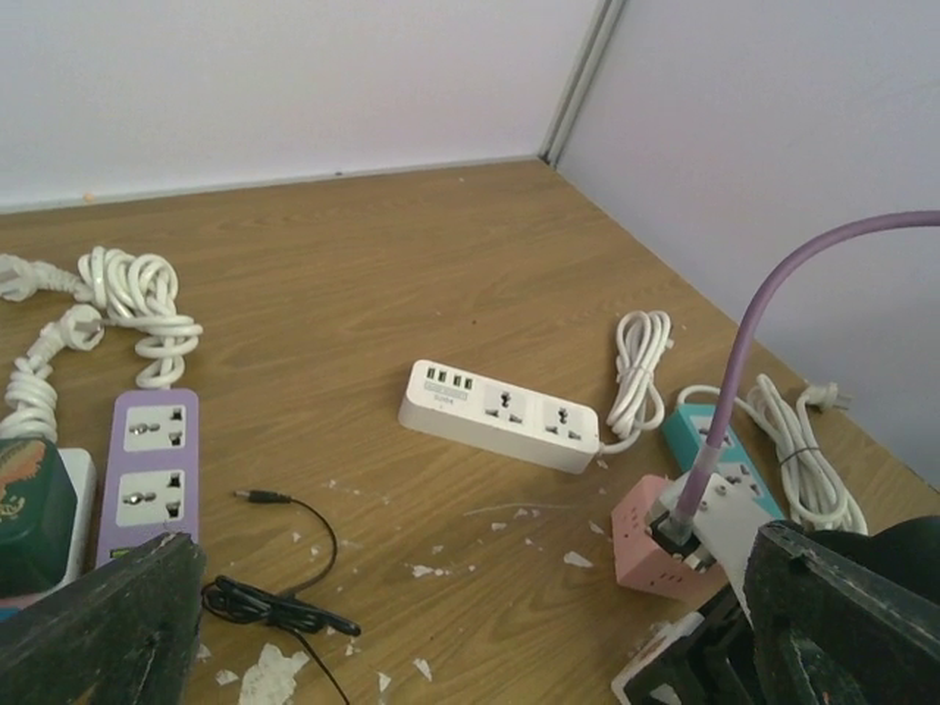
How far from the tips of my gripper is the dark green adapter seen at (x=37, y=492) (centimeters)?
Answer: The gap is 25.4 centimeters.
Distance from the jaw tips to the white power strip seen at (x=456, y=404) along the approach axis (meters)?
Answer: I'd say 0.315 meters.
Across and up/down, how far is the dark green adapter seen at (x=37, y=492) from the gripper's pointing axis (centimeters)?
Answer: It's 19.5 centimeters to the left and 9.3 centimeters down in the gripper's frame.
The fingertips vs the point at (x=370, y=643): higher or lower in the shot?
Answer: In the shot, the fingertips appear higher than the point at (x=370, y=643).
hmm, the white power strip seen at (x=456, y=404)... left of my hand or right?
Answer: Left, as far as I can tell.
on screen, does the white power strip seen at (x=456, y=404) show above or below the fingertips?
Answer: In the 2D image, the white power strip seen at (x=456, y=404) is above the fingertips.
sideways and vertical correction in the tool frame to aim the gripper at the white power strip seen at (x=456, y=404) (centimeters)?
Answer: Aligning the claw with the white power strip seen at (x=456, y=404) in the end effector's frame takes 1.0 centimeters to the left and 15.1 centimeters down.
